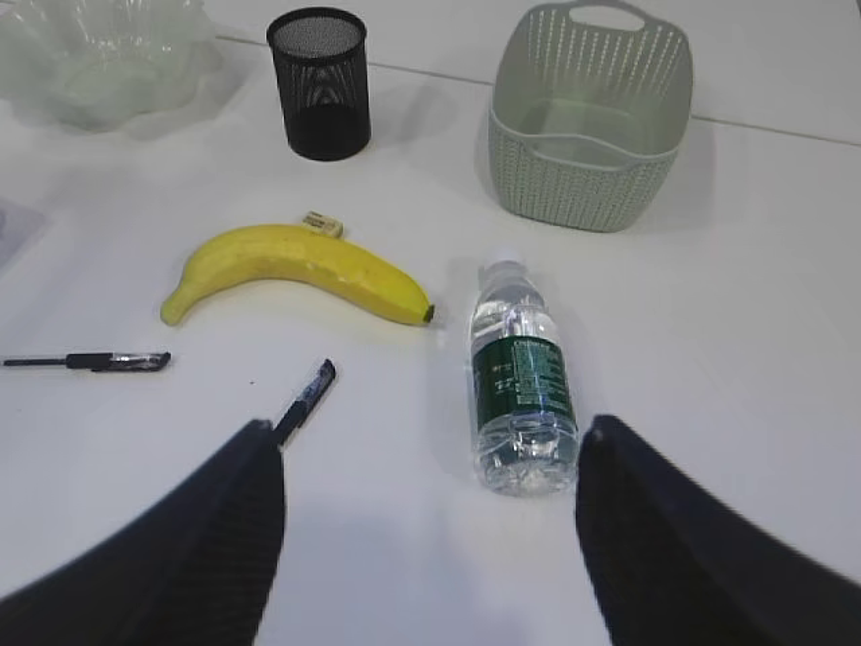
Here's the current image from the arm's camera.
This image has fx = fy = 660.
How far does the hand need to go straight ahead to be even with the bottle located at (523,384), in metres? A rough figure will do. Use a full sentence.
The gripper's remaining advance to be level with the bottle located at (523,384) is 0.24 m.
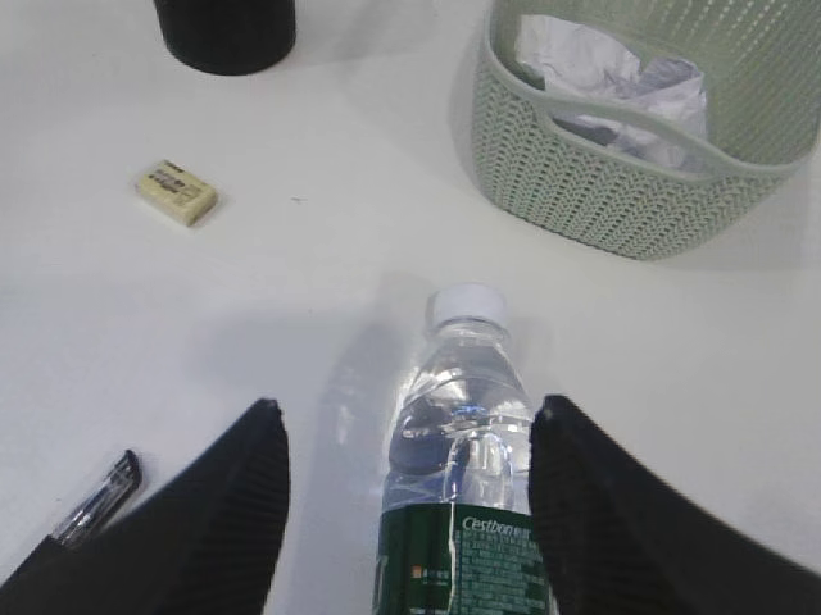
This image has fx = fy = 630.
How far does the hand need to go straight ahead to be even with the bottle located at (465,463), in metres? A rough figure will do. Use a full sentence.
The gripper's remaining advance to be level with the bottle located at (465,463) is 0.07 m.
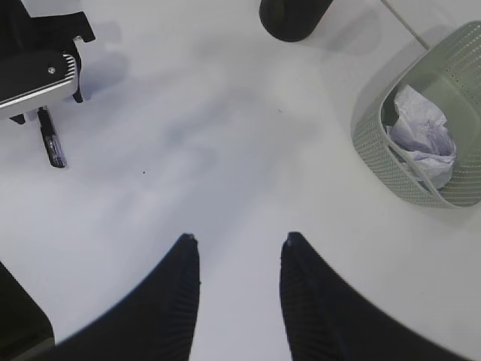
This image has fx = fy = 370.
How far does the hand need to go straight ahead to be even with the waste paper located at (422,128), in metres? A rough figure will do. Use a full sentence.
The gripper's remaining advance to be level with the waste paper located at (422,128) is 0.31 m.
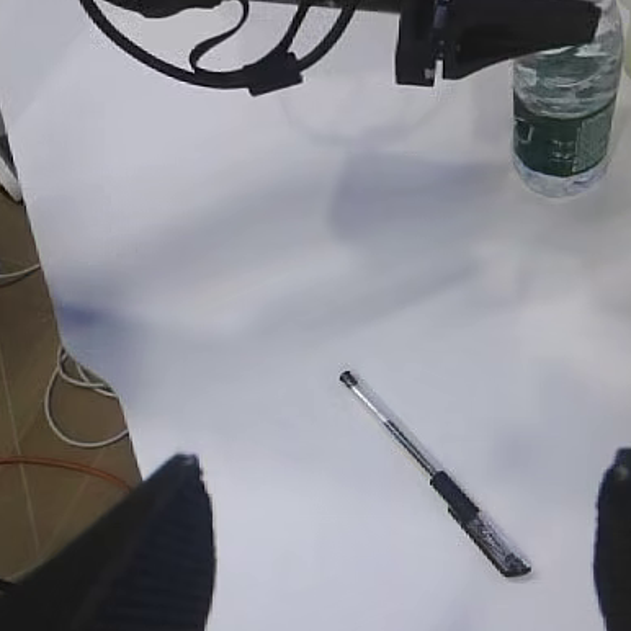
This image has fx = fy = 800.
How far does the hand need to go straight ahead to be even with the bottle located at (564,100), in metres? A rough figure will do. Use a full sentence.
The gripper's remaining advance to be level with the bottle located at (564,100) is 0.35 m.
